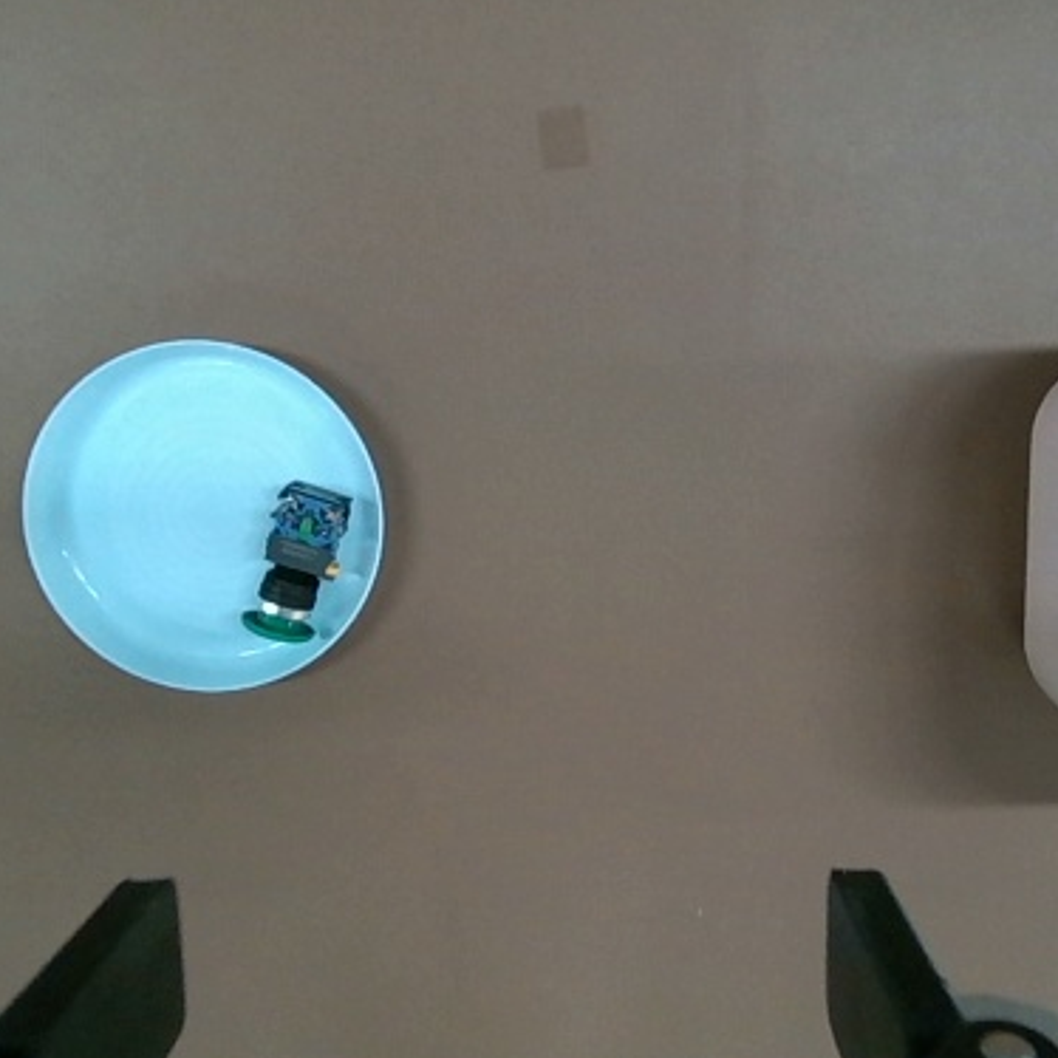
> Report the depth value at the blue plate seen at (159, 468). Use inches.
The blue plate seen at (159, 468) sits about 22.6 inches away.
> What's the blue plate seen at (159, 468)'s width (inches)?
Approximately 7.3 inches.
